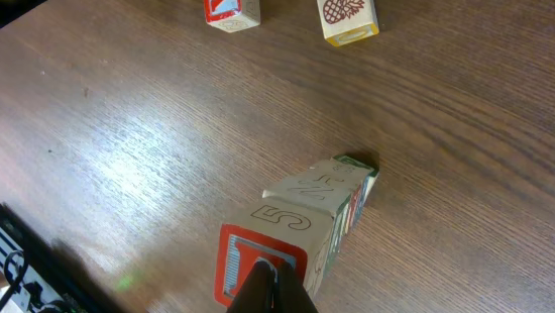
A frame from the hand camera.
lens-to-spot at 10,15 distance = 191 millimetres
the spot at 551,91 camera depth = 187 millimetres
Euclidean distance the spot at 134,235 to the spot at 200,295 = 92 millimetres
